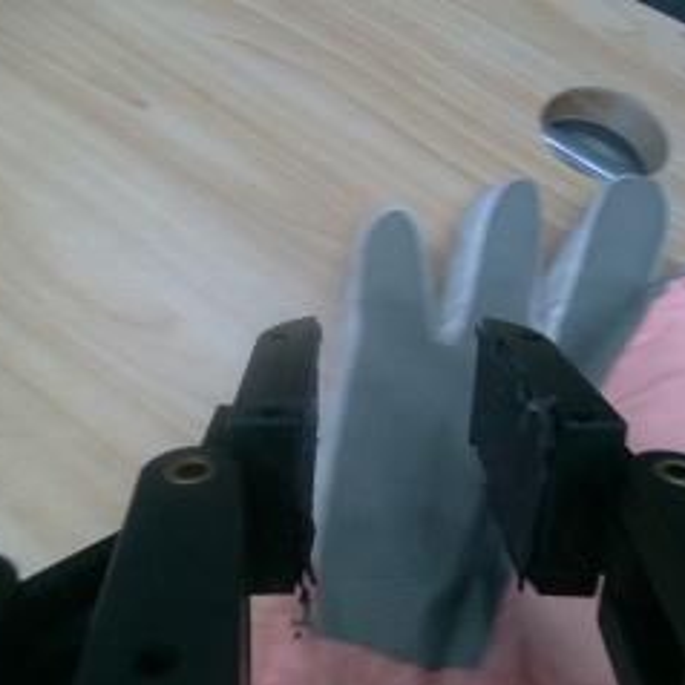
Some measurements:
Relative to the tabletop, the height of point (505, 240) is 25 millimetres.
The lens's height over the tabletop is 171 millimetres.
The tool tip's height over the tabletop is 68 millimetres.
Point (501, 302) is 26 millimetres above the tabletop.
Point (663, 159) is 0 millimetres above the tabletop.
